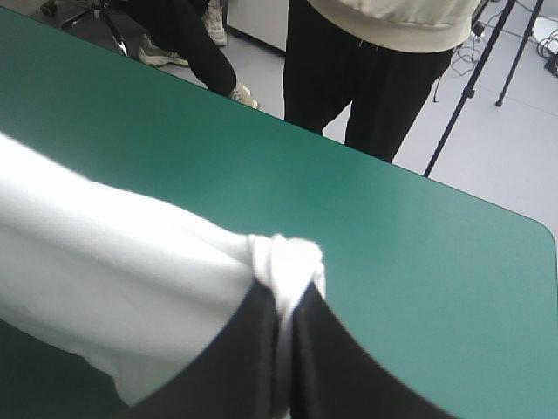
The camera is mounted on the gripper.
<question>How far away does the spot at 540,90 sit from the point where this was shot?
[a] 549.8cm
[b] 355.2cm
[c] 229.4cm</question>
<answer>[c]</answer>
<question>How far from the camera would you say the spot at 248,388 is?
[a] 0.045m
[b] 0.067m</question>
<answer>[b]</answer>
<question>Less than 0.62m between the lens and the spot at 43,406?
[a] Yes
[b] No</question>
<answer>[a]</answer>
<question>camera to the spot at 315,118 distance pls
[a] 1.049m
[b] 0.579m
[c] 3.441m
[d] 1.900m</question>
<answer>[a]</answer>
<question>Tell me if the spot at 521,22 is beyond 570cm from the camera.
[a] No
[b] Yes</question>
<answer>[a]</answer>
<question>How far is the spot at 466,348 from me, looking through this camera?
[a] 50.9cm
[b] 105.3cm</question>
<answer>[a]</answer>
